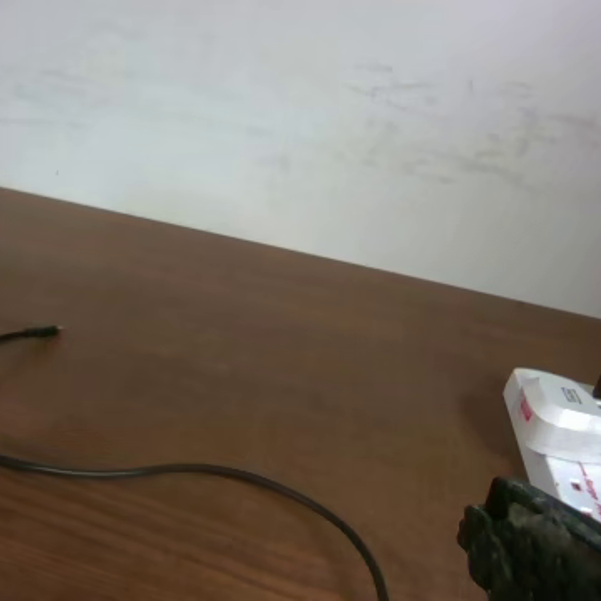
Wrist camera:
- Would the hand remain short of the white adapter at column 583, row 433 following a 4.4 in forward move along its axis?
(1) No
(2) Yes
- 2
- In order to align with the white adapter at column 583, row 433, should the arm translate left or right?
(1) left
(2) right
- 2
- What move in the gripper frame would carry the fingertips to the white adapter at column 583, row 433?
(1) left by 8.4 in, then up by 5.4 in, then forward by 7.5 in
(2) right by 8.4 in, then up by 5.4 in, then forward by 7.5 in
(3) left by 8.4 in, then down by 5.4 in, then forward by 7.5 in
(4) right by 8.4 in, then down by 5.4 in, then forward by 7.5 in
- 4
